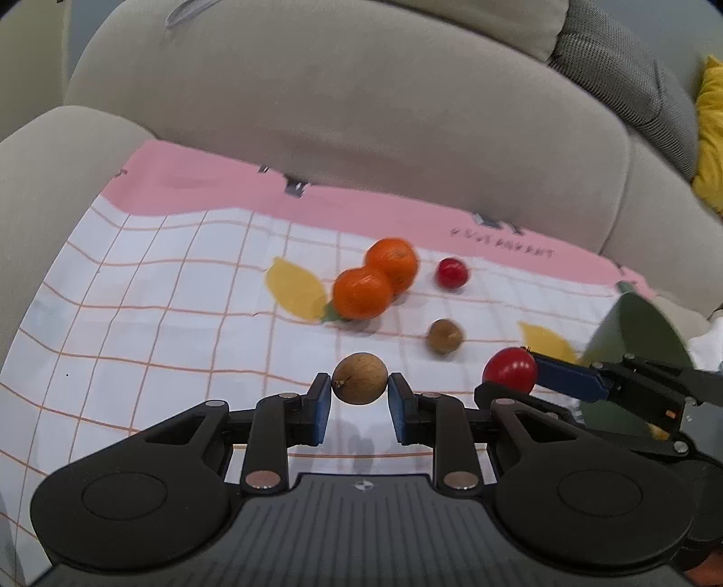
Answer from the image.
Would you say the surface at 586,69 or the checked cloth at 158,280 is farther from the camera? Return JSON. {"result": "surface at 586,69"}
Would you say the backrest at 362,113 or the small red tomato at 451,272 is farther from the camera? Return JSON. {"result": "backrest"}
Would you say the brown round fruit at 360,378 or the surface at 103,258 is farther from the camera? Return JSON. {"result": "surface at 103,258"}
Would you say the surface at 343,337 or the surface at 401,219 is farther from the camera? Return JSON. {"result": "surface at 401,219"}
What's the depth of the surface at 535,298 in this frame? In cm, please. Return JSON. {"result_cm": 34.6}
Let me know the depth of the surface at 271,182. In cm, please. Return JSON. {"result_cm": 36.2}
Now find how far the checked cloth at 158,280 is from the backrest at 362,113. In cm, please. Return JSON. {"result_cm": 31.0}
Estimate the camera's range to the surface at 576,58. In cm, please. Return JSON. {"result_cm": 38.2}
